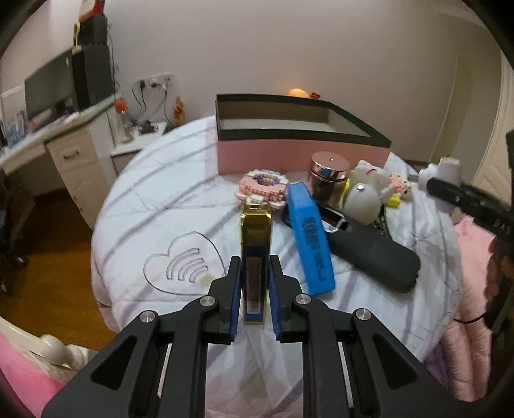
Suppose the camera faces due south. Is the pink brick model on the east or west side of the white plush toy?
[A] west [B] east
[B] east
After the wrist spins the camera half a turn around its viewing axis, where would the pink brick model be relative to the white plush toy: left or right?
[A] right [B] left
[A] right
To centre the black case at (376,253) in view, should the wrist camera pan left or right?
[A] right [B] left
[A] right
